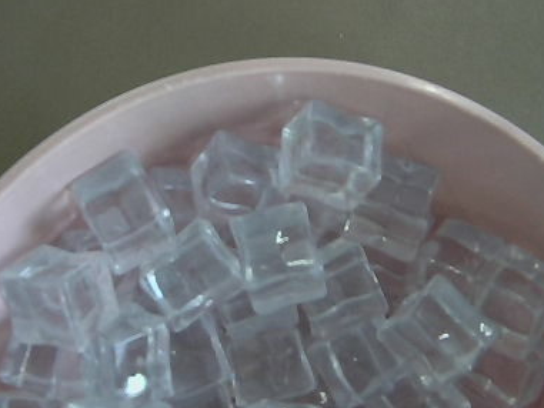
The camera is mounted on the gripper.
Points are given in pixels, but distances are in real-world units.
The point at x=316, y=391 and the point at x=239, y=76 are 9 cm apart.
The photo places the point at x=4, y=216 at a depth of 16 cm.
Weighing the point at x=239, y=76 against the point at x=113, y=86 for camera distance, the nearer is the point at x=239, y=76.
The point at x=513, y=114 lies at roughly 29 cm from the camera.
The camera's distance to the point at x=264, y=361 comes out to 20 cm.
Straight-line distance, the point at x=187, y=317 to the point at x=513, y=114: 18 cm.
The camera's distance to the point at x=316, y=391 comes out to 20 cm.
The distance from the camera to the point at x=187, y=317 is 19 cm.
